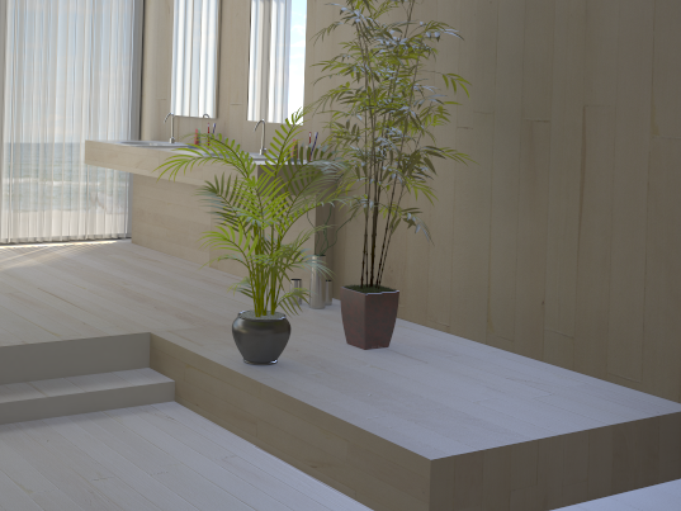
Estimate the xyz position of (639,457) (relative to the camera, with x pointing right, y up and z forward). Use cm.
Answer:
(112, -74, 444)

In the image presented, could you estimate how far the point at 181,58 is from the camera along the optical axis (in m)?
7.88

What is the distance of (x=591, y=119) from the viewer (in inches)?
194

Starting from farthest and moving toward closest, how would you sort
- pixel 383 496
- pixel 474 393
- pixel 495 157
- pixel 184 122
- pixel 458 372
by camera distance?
pixel 184 122
pixel 495 157
pixel 458 372
pixel 474 393
pixel 383 496

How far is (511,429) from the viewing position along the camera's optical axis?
4.20m

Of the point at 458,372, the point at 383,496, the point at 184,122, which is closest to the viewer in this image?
the point at 383,496

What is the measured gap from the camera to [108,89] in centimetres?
818

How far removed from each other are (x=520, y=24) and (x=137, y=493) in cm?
271

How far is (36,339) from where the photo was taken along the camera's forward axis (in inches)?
206

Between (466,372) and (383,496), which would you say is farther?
(466,372)

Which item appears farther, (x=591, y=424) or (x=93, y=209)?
(x=93, y=209)

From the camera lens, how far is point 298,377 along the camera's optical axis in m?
4.78

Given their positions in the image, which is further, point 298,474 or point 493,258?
point 493,258

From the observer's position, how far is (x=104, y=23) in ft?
26.7

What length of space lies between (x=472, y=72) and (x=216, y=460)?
2263mm

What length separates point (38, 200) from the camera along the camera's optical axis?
8.06m

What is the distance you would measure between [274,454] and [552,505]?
3.60 ft

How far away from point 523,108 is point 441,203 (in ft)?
2.43

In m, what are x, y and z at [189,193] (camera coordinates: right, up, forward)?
(-1.03, 0.42, 7.64)

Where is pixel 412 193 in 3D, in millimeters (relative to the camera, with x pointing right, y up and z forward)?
(378, 327, 5928)

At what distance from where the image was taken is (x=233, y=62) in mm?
7341

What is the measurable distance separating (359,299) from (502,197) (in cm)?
84

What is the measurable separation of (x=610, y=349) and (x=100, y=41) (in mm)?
4716
